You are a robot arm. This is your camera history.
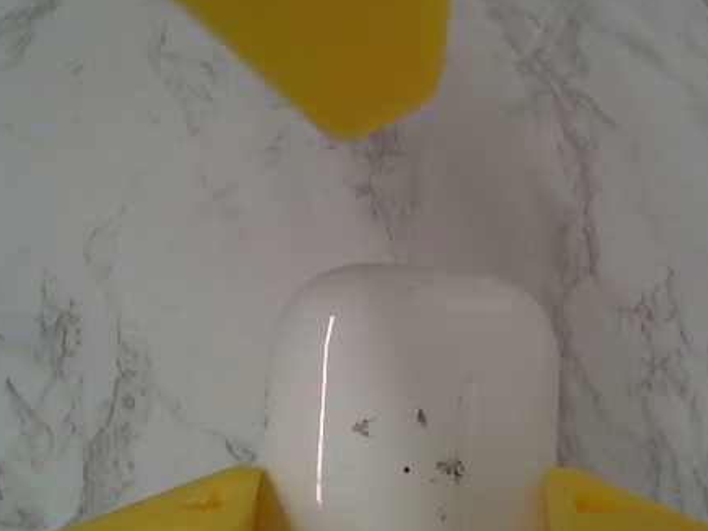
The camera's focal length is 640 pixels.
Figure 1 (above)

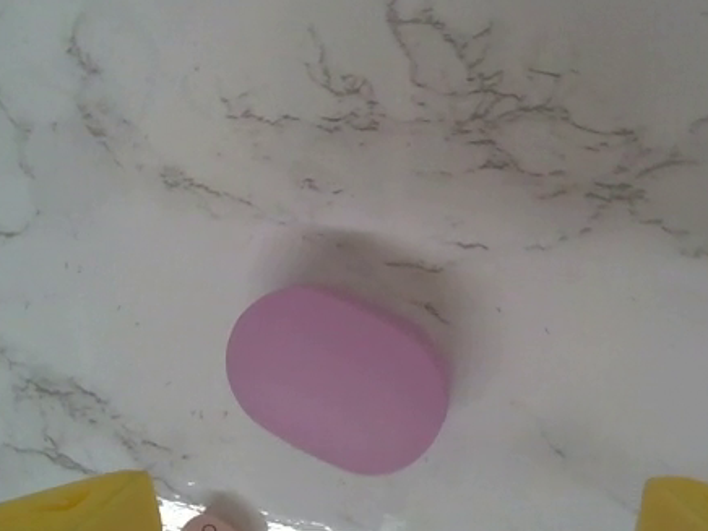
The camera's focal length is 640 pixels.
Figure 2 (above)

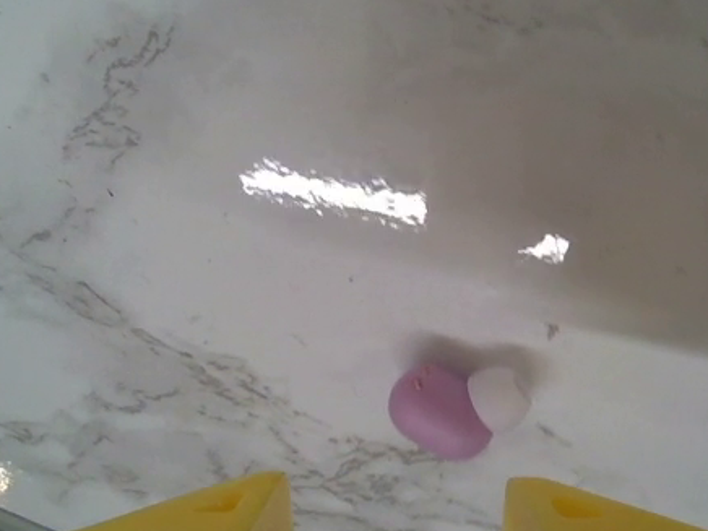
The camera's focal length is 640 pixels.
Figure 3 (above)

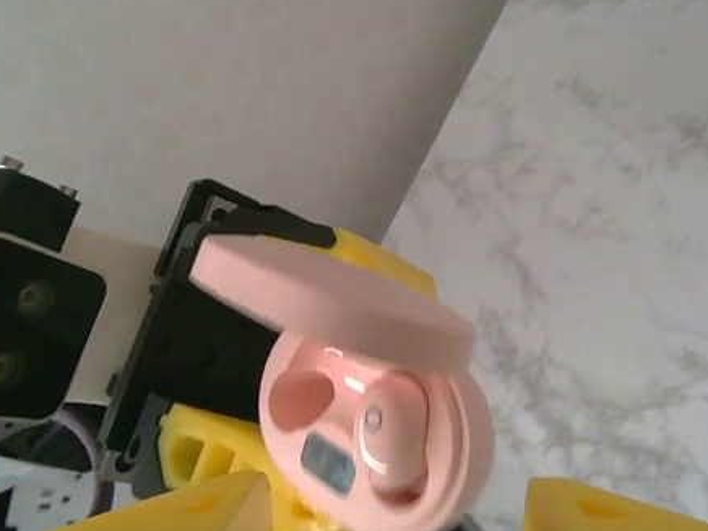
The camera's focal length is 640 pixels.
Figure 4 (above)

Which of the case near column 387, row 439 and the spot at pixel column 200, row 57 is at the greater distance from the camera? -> spot at pixel column 200, row 57
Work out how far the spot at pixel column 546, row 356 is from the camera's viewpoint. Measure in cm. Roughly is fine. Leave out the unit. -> 53
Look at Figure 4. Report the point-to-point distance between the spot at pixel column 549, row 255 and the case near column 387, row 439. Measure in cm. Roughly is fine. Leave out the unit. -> 47
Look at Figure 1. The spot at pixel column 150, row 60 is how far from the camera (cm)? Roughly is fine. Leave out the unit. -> 33
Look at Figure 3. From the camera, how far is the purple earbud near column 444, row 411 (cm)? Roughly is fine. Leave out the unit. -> 12
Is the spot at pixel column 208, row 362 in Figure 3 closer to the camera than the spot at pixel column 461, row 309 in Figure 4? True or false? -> True.
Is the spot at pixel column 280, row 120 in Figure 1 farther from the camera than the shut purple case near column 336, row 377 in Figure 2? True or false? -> True.
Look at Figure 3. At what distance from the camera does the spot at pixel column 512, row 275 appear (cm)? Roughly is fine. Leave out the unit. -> 11
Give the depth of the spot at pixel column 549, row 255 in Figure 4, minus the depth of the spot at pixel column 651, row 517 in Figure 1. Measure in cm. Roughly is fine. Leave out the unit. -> 49
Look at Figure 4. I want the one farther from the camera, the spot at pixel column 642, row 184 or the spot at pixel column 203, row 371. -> spot at pixel column 642, row 184
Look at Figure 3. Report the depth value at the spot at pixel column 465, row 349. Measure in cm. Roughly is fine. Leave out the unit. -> 13
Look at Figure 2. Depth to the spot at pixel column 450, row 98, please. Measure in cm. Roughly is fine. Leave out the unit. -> 17
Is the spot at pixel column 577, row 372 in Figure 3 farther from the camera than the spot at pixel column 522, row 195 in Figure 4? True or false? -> False.
